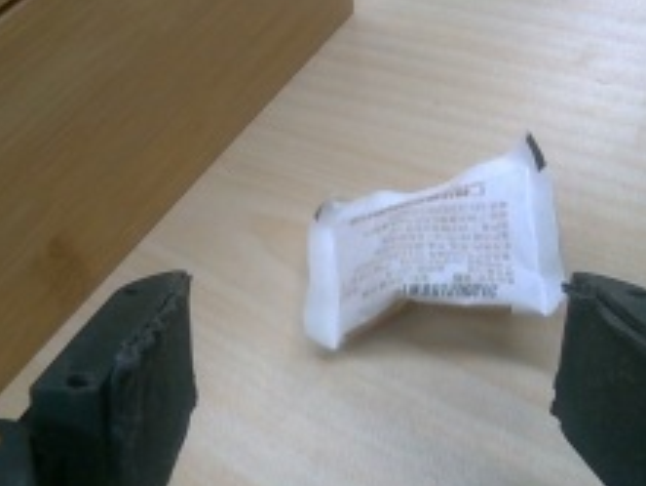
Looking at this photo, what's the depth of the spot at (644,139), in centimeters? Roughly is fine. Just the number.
18
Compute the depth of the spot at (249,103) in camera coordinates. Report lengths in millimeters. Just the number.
209
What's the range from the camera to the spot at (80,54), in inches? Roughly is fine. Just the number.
6
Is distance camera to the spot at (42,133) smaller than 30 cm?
yes
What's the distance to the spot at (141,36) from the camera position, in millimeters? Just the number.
162
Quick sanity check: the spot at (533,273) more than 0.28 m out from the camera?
no
